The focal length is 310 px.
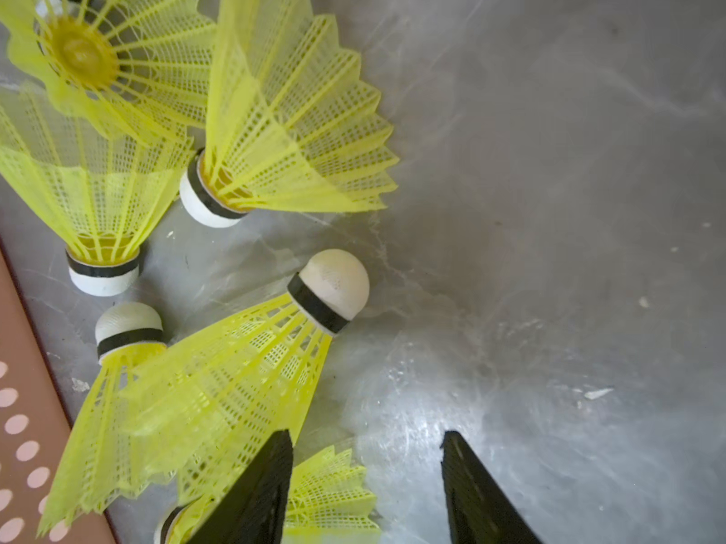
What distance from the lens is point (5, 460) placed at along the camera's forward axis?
0.520 feet

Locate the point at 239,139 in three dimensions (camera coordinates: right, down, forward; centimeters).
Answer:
(-3.4, -3.4, 8.3)

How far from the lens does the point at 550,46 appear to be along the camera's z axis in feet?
0.33

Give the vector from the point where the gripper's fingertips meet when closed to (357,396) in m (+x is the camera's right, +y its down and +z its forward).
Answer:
(-0.002, -0.001, 0.037)

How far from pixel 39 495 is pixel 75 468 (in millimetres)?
103

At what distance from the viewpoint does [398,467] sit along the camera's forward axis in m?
0.13

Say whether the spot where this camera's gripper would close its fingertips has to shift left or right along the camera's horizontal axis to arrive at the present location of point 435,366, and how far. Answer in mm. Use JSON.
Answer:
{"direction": "right", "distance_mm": 29}

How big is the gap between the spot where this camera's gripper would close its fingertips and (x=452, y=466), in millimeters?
27

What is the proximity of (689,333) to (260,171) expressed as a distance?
139mm

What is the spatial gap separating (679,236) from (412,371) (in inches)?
3.75

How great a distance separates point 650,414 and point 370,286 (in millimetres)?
103

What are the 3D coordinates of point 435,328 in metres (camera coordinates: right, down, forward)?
(0.028, 0.020, 0.119)

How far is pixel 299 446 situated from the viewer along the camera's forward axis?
5.58 inches

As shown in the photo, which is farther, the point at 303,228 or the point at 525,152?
the point at 303,228

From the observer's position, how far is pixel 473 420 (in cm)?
11.9

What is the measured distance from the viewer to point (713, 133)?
9.0 centimetres

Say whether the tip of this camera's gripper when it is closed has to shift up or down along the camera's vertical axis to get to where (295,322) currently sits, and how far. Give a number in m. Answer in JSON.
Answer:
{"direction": "up", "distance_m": 0.033}

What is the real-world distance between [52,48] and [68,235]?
70 mm

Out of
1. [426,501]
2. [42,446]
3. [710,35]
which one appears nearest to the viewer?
[710,35]

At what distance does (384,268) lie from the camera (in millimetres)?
122

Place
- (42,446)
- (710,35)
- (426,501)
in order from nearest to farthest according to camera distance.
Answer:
(710,35), (426,501), (42,446)

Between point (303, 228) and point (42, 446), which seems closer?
point (303, 228)

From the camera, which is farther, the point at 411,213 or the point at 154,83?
the point at 154,83

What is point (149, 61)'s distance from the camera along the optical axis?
0.446ft

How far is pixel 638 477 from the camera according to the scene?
0.10 metres

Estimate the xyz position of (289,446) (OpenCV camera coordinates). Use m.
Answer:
(-0.023, 0.050, 0.093)

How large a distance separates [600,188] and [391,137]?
7.1 cm
